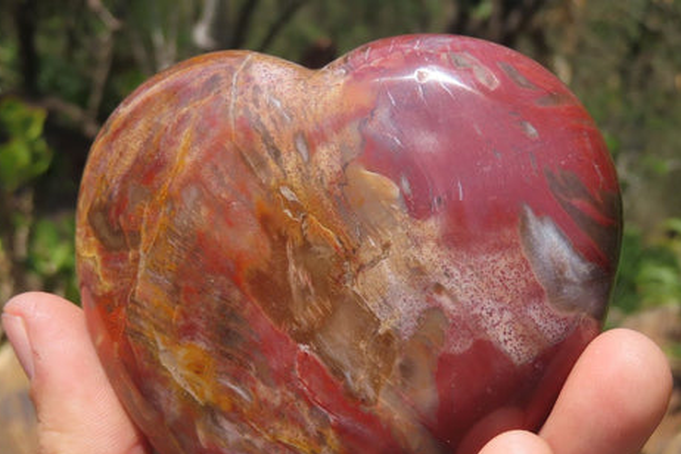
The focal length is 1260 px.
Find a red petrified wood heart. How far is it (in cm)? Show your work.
Location: (344, 274)
Opposite edges: (123, 394), (600, 137)
Apparent size = √((600 - 123)² + (394 - 137)²) = 542 px
Actual size ≈ 9.8 cm
Depth = focal length · actual size / apparent size = 1260 · 9.8 / 542 = 22.8 cm
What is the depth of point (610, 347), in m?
0.218
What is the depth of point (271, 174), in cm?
23.0
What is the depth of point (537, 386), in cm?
22.2
